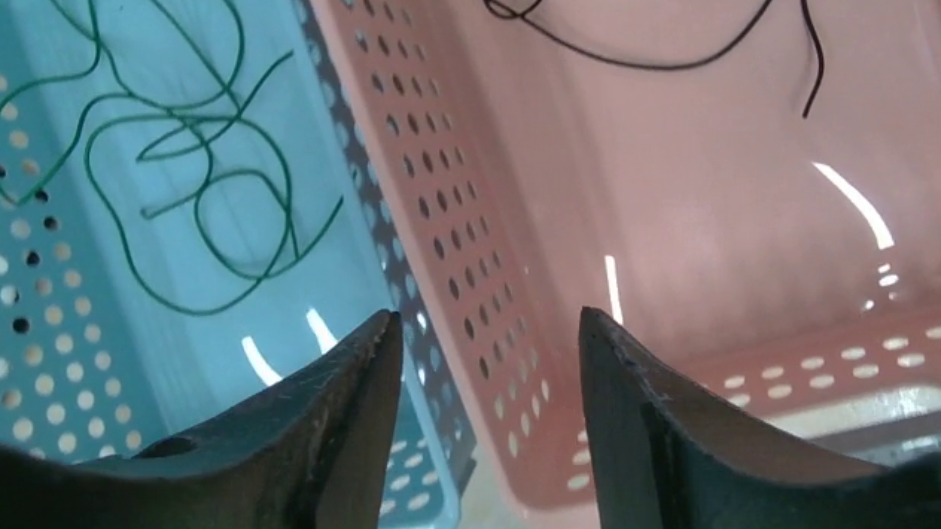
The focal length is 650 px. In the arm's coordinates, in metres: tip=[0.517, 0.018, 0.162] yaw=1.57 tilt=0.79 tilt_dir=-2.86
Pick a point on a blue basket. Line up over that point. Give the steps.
Blue basket: at (39, 304)
Spot straight below the gripper: (578, 245)
Error right in the picture ≈ -0.253 m
Error up in the picture ≈ -0.036 m
Picture right, in the arm's axes = (cos(yaw), sin(yaw)) = (cos(1.57), sin(1.57)) = (0.001, 1.000)
Picture up, in the arm's axes = (-sin(yaw), cos(yaw)) = (-1.000, 0.001)
Move = error right · picture right + error up · picture up = -0.253 · (0.001, 1.000) + (-0.036) · (-1.000, 0.001) = (0.036, -0.253) m
Target = tip + move = (0.517, 0.018) + (0.036, -0.253) = (0.553, -0.235) m
Distance to move = √(0.036² + (-0.253)²) = 0.256 m
Lined up before moving (within 0.02 m)? 0.256 ≥ 0.02, so no
